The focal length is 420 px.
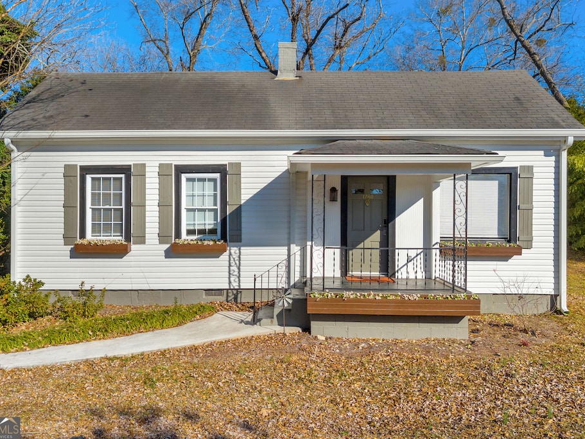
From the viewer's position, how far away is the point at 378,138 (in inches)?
307

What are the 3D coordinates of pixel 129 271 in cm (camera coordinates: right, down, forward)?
(-311, 99, 787)

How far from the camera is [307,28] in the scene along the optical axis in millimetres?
16970

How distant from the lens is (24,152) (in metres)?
7.80

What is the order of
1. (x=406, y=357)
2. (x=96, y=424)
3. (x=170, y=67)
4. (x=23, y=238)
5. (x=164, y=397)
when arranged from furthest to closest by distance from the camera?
(x=170, y=67), (x=23, y=238), (x=406, y=357), (x=164, y=397), (x=96, y=424)

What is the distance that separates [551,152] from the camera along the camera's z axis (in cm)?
774

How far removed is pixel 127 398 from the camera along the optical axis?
13.7 ft

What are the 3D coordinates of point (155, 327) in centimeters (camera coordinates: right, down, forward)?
(-220, 172, 662)

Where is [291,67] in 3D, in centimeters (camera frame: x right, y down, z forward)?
(-2, -365, 1000)

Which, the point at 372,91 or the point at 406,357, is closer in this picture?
the point at 406,357

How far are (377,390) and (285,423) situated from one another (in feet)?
4.12

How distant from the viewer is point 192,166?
25.7ft

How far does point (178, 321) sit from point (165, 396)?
103 inches

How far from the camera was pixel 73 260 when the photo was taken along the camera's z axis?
783cm

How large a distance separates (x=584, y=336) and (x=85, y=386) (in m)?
6.98

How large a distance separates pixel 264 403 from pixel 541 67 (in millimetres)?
16333

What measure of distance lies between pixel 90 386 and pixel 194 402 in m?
1.28

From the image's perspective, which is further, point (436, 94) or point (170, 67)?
point (170, 67)

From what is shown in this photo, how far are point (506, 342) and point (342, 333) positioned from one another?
2359mm

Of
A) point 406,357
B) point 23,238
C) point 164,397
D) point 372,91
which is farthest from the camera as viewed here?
point 372,91

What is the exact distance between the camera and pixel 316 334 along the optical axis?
6.32 m

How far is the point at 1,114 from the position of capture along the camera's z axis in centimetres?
1219
